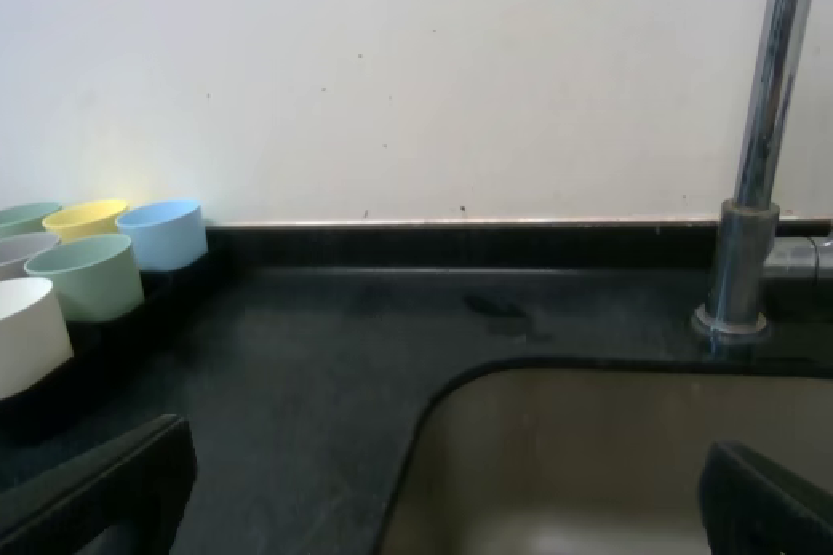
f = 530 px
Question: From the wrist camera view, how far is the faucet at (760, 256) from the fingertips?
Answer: 0.346m.

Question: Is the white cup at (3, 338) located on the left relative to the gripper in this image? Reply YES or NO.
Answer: YES.

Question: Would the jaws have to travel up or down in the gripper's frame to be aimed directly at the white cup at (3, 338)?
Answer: Down.

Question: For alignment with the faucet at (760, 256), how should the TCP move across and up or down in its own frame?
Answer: Right 0.212m, down 0.086m.

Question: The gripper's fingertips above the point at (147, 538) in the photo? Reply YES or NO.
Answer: YES.

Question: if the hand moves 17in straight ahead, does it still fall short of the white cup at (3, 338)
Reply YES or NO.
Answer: NO.

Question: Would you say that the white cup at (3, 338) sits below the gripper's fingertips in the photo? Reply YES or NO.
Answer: NO.

